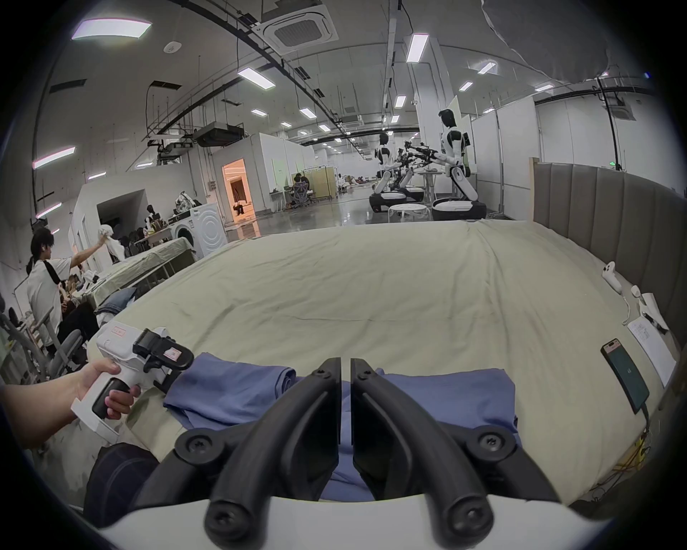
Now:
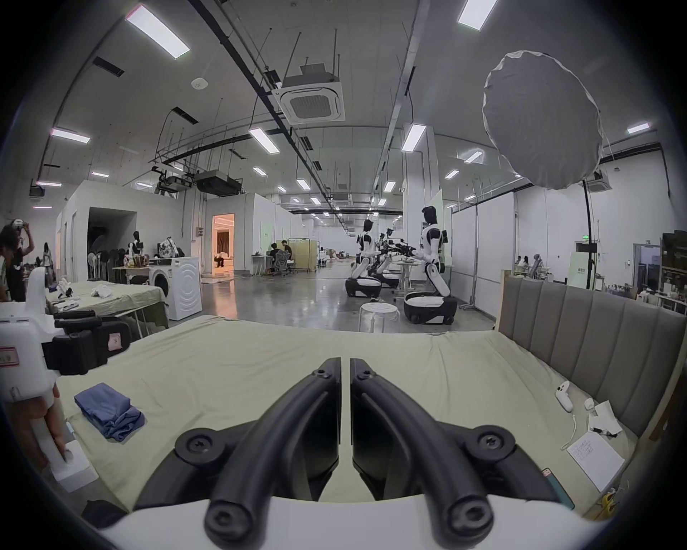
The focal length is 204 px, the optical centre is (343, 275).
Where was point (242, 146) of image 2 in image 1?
[234, 92]
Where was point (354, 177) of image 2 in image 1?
[361, 98]
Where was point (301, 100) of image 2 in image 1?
[286, 30]
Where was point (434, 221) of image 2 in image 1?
[453, 124]
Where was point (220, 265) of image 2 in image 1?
[240, 213]
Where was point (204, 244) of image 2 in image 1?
[219, 196]
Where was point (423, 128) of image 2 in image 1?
[426, 37]
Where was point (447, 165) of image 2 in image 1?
[459, 77]
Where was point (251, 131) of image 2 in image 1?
[240, 73]
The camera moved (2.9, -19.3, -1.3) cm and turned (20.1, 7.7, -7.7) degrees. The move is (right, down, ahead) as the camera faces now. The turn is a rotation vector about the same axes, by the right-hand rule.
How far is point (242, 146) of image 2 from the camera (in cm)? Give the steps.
Same point in image 1: (234, 92)
Lens distortion: too large to triangulate
Estimated depth ≈ 642.3 cm
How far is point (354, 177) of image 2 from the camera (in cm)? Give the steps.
Same point in image 1: (361, 98)
Lens distortion: too large to triangulate
Estimated depth ≈ 864.8 cm
